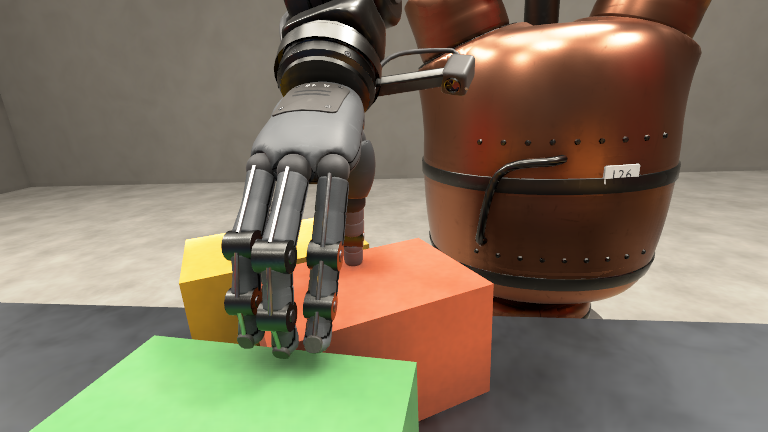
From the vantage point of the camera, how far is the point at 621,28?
438 mm

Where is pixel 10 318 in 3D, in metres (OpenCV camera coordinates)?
(-0.361, 0.099, 0.370)

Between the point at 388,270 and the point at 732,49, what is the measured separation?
214.34 inches

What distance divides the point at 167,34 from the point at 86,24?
1079mm

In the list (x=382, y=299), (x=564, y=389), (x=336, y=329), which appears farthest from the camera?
(x=564, y=389)

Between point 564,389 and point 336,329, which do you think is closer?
point 336,329

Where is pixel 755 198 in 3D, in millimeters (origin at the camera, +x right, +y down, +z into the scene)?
(3197, -151, 3295)

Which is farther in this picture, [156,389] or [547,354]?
[547,354]

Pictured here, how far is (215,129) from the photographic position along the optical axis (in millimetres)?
4954

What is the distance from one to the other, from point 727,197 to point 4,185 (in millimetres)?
8434

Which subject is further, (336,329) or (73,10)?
(73,10)

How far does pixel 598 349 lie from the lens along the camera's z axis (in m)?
0.283

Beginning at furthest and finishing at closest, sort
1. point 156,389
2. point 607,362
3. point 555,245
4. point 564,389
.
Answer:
1. point 555,245
2. point 607,362
3. point 564,389
4. point 156,389

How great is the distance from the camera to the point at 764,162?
13.864 feet

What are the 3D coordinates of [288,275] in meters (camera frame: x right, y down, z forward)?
(-0.038, 0.023, 0.151)

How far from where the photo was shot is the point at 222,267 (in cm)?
26.3

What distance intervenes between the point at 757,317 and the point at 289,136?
2298mm

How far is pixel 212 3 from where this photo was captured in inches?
176.72

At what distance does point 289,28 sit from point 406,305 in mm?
179

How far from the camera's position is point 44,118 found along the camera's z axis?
5232 millimetres

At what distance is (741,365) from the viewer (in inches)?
10.22

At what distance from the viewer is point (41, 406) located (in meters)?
0.257

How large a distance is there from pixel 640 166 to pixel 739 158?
17.328 ft
